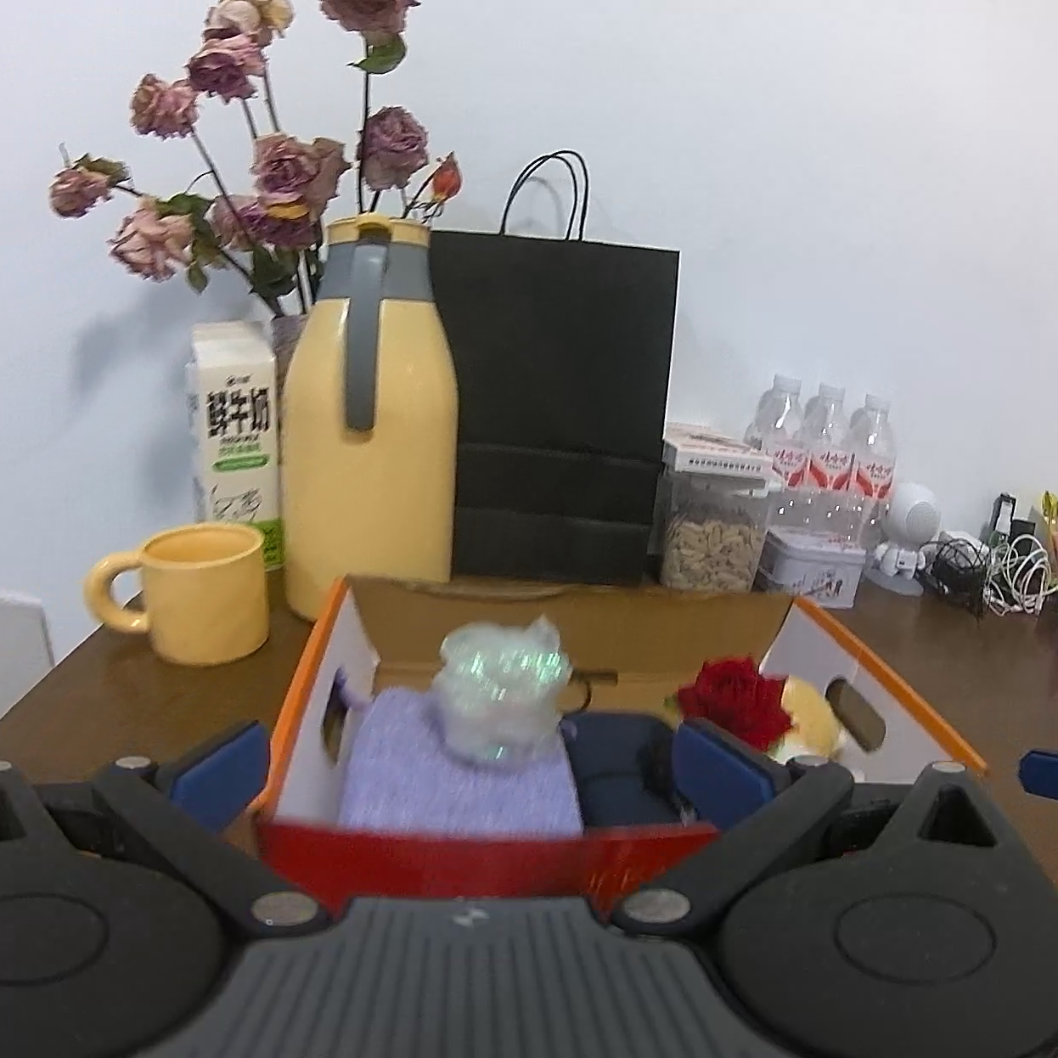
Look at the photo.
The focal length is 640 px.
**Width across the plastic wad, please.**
0.056 metres

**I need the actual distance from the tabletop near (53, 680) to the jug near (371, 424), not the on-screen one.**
0.295 metres

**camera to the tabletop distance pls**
0.376 metres

